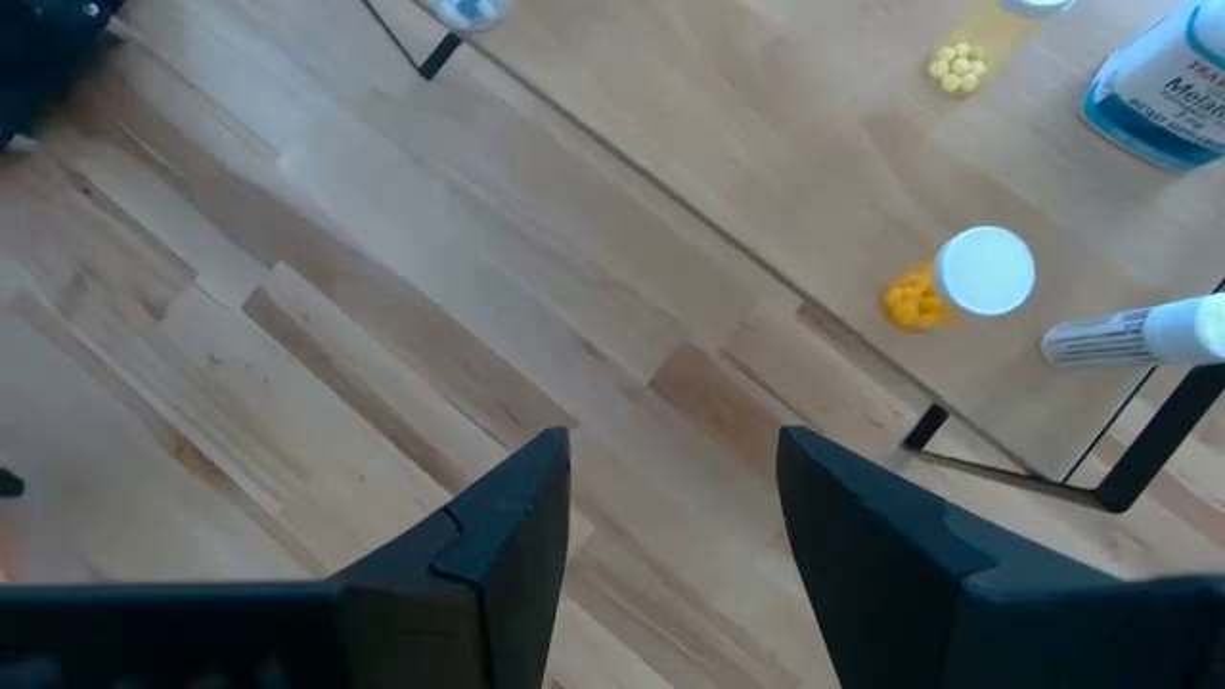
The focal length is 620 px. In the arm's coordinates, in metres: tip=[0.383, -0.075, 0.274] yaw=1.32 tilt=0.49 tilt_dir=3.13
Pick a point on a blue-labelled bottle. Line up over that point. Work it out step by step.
Blue-labelled bottle: pixel (1168, 87)
Going straight down, the gripper lands at: (700, 427)
Gap right in the picture ≈ 0.157 m
Gap up in the picture ≈ 0.113 m
Picture right, in the arm's axes = (cos(yaw), sin(yaw)) = (cos(1.32), sin(1.32)) = (0.248, 0.969)
Picture up, in the arm's axes = (-sin(yaw), cos(yaw)) = (-0.969, 0.248)
Move = gap right × picture right + gap up × picture up = 0.157 × (0.248, 0.969) + 0.113 × (-0.969, 0.248) = (-0.071, 0.180) m
Target = tip + move = (0.383, -0.075) + (-0.071, 0.180) = (0.312, 0.105) m
Distance to move = √((-0.071)² + 0.180²) = 0.193 m
Lined up to begin with (within 0.02 m)? 0.193 ≥ 0.02, so no
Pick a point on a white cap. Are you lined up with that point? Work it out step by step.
White cap: pixel (967, 278)
Going straight down, the gripper lands at: (700, 427)
Gap right in the picture ≈ 0.079 m
Gap up in the picture ≈ 0.046 m
Picture right, in the arm's axes = (cos(yaw), sin(yaw)) = (cos(1.32), sin(1.32)) = (0.248, 0.969)
Picture up, in the arm's axes = (-sin(yaw), cos(yaw)) = (-0.969, 0.248)
Move = gap right × picture right + gap up × picture up = 0.079 × (0.248, 0.969) + 0.046 × (-0.969, 0.248) = (-0.025, 0.088) m
Target = tip + move = (0.383, -0.075) + (-0.025, 0.088) = (0.358, 0.013) m
Distance to move = √((-0.025)² + 0.088²) = 0.091 m
Lined up (within 0.02 m)? 0.091 ≥ 0.02, so no
